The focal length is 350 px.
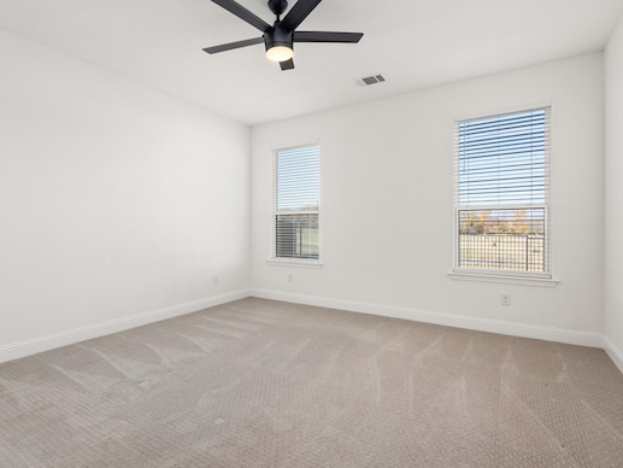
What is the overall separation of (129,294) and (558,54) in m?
5.00

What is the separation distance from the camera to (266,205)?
5554 mm

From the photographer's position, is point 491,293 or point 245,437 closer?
point 245,437

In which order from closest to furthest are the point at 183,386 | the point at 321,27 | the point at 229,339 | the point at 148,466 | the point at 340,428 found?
the point at 148,466 → the point at 340,428 → the point at 183,386 → the point at 321,27 → the point at 229,339

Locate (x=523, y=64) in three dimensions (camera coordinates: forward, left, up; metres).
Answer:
(3.68, -2.12, 1.70)

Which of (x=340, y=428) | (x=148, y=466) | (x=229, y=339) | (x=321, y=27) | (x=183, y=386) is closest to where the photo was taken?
(x=148, y=466)

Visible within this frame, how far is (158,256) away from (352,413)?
3.05 metres

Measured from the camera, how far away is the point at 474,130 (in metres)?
4.05

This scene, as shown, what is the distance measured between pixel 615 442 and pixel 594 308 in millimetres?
1906

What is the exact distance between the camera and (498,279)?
12.7ft

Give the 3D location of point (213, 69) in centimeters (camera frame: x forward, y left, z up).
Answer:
(362, 102, 171)

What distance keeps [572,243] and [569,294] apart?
1.66 ft

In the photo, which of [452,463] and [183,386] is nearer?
[452,463]

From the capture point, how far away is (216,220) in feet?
16.6

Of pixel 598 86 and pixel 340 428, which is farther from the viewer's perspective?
pixel 598 86

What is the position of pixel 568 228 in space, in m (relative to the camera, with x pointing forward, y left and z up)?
(3.57, -2.49, 0.05)

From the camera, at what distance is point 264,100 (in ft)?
14.9

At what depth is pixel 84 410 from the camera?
6.93ft

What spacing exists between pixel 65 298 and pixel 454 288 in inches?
160

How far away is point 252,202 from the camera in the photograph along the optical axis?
18.7 feet

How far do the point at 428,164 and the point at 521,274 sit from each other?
1541 millimetres

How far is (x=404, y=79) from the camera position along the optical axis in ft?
13.0

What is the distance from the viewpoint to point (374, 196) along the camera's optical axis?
4605 millimetres
